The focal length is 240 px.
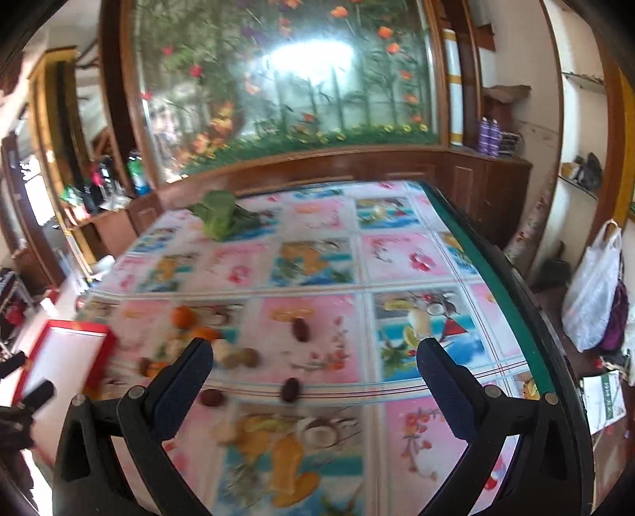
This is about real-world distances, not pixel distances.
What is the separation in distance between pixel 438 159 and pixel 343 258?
1167mm

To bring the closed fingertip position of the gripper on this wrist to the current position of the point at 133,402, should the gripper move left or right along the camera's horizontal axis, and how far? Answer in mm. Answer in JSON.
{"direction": "left", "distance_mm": 60}

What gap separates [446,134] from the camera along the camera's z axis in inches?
42.25

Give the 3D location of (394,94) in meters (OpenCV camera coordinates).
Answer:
(0.440, -0.961, 1.046)

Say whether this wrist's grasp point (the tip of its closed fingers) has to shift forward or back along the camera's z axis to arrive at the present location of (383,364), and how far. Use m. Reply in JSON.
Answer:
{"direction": "forward", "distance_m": 0.100}

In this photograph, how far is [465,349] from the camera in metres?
0.22

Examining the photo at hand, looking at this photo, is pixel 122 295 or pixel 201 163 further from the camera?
pixel 201 163

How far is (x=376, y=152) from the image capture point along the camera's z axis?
115.5cm

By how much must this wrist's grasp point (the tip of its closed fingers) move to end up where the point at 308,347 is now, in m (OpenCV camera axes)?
(-0.008, 0.050, 0.131)

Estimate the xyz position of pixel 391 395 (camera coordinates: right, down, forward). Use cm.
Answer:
(7.2, 12.0, 20.0)

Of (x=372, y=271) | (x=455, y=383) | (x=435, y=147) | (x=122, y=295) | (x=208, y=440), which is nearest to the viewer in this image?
(x=455, y=383)

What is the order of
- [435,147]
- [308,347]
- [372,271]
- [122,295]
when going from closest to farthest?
[308,347] → [372,271] → [122,295] → [435,147]

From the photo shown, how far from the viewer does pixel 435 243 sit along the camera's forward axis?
0.38 metres

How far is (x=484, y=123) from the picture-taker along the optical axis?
36.46 inches

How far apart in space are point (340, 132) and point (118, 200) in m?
1.44

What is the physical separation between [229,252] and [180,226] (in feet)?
0.89

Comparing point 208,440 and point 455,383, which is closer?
point 455,383

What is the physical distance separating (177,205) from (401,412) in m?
1.59

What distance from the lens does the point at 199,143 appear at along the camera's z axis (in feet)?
3.85

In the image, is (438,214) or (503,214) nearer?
(438,214)

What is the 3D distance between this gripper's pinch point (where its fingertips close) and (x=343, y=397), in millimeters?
118

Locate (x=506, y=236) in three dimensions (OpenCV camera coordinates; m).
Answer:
(1.254, -0.207, 1.229)

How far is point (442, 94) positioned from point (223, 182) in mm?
1337

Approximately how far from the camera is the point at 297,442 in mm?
176

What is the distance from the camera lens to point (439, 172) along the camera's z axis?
1195mm

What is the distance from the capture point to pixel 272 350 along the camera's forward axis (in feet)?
0.86

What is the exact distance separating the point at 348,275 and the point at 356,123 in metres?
1.16
